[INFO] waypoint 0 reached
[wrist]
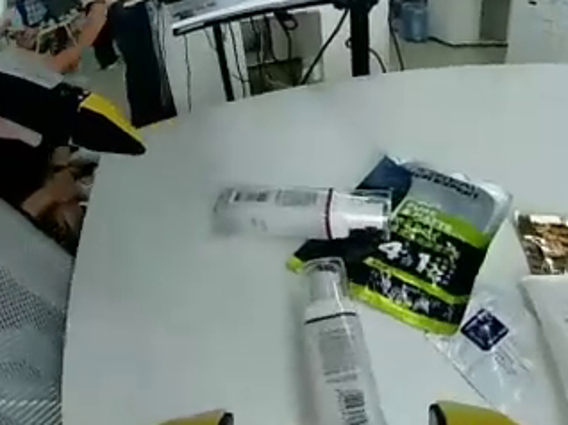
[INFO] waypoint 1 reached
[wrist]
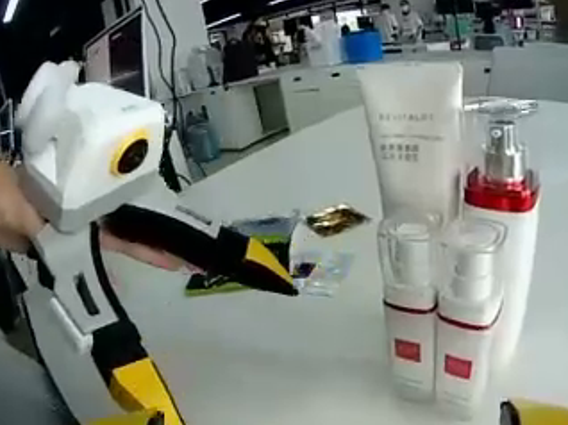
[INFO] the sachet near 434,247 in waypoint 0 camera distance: 9.3 in
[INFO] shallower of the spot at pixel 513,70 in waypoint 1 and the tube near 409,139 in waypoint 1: The tube near 409,139 in waypoint 1
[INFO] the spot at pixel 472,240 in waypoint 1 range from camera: 5.7 in
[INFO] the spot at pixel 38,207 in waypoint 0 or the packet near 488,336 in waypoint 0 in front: The packet near 488,336 in waypoint 0
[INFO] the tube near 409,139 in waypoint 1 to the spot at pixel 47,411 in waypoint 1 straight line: 14.3 in
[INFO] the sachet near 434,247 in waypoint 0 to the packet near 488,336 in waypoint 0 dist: 2.9 in
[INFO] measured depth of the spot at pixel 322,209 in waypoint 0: 9.4 in
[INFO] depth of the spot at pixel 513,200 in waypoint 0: 10.5 in
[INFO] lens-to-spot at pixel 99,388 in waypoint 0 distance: 7.4 in
